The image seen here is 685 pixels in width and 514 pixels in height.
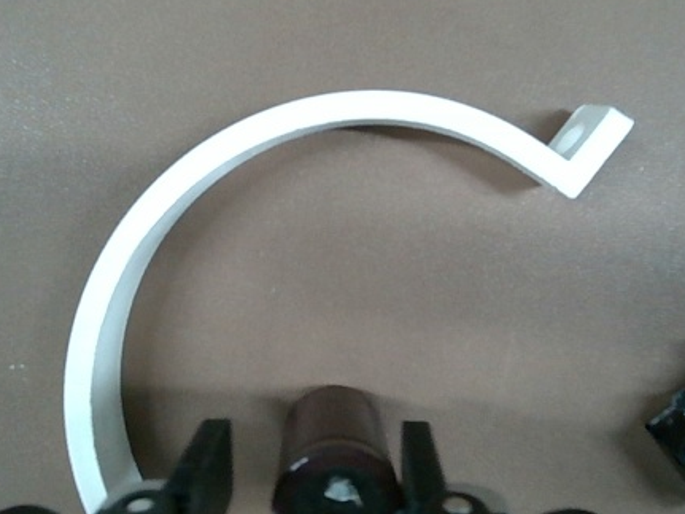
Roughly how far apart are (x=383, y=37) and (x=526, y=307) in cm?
8.9

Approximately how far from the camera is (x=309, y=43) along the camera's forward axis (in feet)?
0.563

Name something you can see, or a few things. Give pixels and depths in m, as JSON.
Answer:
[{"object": "tiny dark cylindrical capacitor", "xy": [337, 471], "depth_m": 0.136}]

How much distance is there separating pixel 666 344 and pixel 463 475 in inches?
2.90

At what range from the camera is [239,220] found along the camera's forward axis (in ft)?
0.575

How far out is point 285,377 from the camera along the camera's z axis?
0.181 meters

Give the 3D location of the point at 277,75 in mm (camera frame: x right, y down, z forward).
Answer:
(-18, -51, 172)

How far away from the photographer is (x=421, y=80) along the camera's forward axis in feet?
0.572

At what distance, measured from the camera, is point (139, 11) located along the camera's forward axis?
16.9 cm

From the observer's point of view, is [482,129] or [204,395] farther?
[204,395]

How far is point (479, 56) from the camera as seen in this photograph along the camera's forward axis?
6.86 inches

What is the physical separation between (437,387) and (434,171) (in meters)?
0.064

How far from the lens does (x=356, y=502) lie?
0.137m

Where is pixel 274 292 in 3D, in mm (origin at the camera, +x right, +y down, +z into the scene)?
(-20, 10, 178)

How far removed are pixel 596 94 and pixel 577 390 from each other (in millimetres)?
88

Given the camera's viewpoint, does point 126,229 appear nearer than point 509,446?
Yes

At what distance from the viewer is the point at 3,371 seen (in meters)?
0.177
